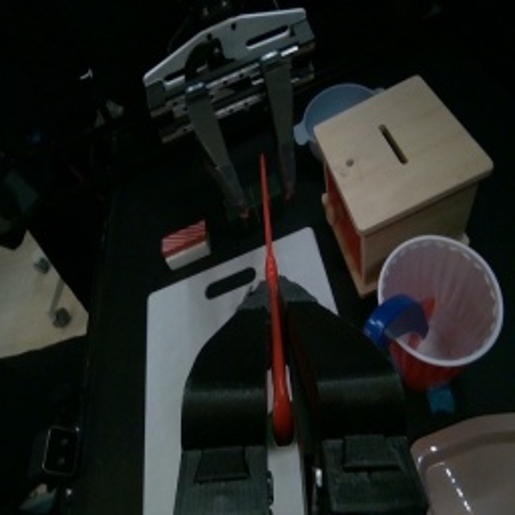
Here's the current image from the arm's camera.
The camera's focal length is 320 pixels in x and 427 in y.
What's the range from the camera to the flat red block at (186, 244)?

52 cm.

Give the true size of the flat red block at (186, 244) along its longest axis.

7 cm.

